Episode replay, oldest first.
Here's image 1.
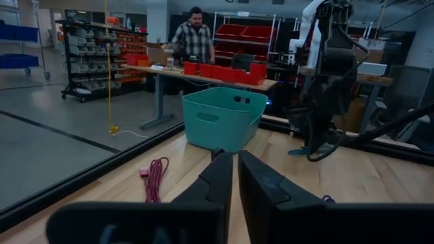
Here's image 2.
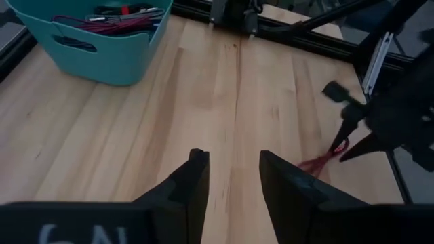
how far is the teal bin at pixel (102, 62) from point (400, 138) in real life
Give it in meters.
roughly 0.43 m

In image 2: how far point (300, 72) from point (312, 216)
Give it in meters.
roughly 0.53 m

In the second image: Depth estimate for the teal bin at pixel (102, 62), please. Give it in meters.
roughly 0.33 m

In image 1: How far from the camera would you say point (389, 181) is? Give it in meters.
roughly 0.50 m

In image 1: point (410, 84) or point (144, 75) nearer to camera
point (410, 84)

